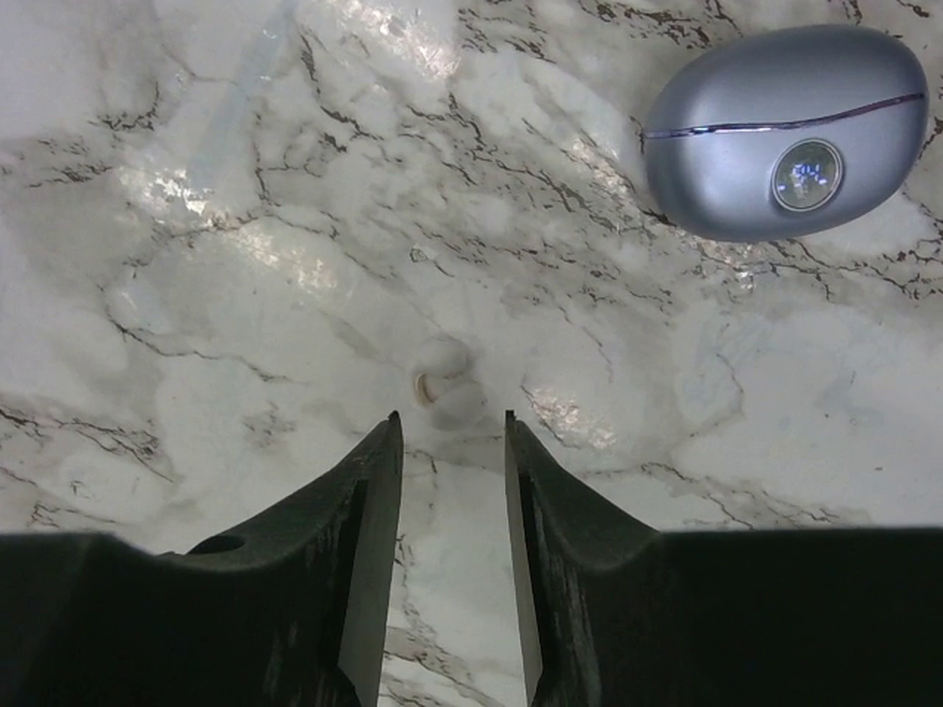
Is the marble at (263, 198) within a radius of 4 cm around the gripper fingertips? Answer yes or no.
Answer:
No
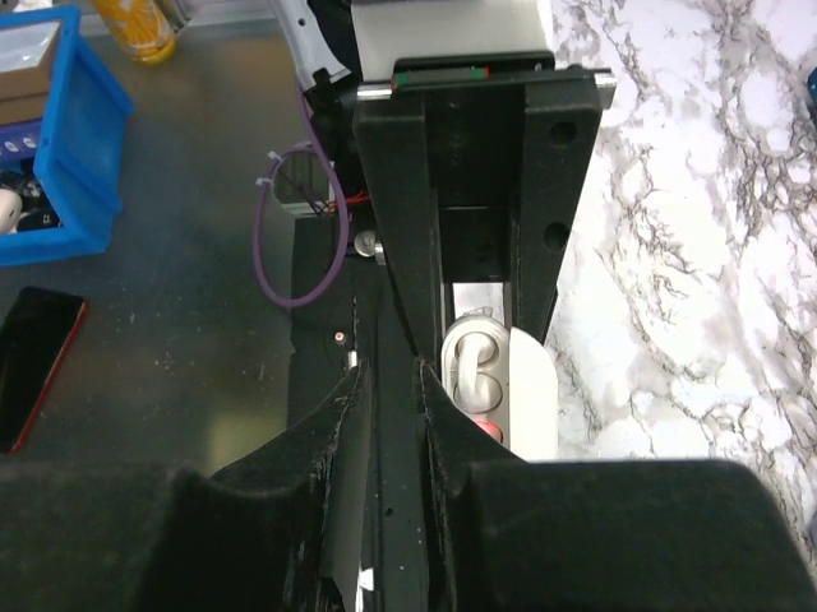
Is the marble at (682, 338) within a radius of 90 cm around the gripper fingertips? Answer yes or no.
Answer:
Yes
